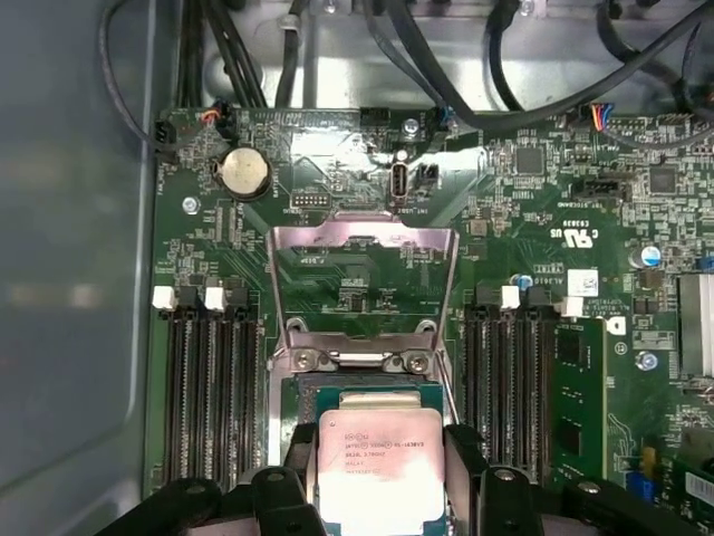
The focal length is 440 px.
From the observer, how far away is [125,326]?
17.5 centimetres

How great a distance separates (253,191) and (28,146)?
8.1 cm

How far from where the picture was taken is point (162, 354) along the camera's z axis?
0.608 feet

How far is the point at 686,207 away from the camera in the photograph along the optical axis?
0.190m

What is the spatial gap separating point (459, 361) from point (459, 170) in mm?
82

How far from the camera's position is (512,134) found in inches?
7.59

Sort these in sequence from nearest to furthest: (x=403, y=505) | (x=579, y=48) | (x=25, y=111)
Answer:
(x=25, y=111)
(x=403, y=505)
(x=579, y=48)

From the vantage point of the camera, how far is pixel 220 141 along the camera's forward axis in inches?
7.61

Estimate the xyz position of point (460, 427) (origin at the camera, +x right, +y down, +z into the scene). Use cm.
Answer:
(3.6, 5.2, 14.8)

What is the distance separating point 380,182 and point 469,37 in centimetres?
8.6

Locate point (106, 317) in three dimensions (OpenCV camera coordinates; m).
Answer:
(-0.091, 0.016, 0.161)

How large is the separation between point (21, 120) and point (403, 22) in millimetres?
113

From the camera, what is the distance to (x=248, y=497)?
0.351ft

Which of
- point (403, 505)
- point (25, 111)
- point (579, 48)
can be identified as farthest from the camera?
point (579, 48)

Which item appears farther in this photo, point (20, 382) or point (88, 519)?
point (88, 519)

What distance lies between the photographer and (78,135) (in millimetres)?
143

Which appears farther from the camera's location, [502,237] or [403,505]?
[502,237]

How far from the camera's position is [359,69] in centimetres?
20.9

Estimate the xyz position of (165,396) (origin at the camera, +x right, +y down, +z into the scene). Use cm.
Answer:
(-7.9, 5.2, 18.4)

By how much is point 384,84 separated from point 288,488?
0.177 m

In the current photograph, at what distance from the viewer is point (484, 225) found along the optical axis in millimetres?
187

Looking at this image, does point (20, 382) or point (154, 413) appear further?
point (154, 413)

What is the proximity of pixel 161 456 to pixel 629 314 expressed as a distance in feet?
0.677
